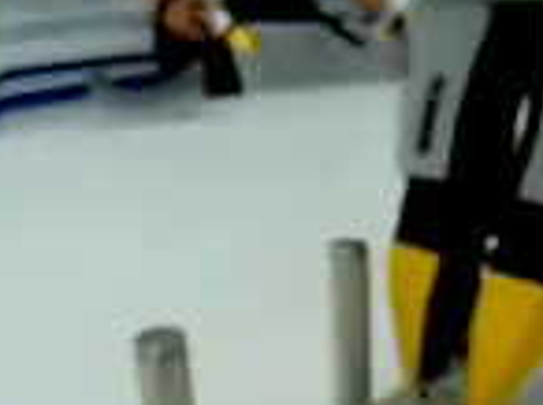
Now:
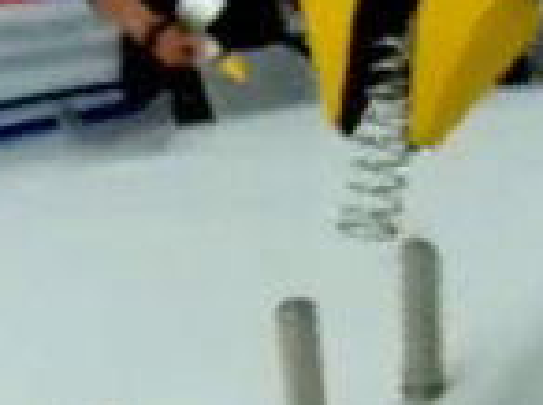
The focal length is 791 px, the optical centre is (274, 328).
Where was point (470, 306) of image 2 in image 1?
hidden
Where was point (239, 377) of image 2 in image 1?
[277, 327]
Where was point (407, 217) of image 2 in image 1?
hidden
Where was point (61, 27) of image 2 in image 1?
out of view
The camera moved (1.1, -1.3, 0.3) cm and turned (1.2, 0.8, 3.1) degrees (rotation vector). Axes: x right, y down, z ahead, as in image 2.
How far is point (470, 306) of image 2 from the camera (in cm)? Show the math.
Match in image 1: hidden, so can't triangulate
Estimated depth ≈ 37.1 cm
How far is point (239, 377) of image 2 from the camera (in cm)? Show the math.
Match in image 1: (277, 327)
Lens distortion: small
Without the rotation = (277, 327) rotated by (-1.2, -0.8, -3.1) degrees = (266, 344)
Shift in y = 344 - 377 = -33 px
Pixels from centre = 344 - 328 = 16 px
Depth = (focal length * move down - pixels from centre * move ahead) / shift = (791 * (-1.3) - 16 * 0.3) / (-33) = (-1028.3 - 4.8) / (-33) = -1033.1 / (-33) = 31.3 cm
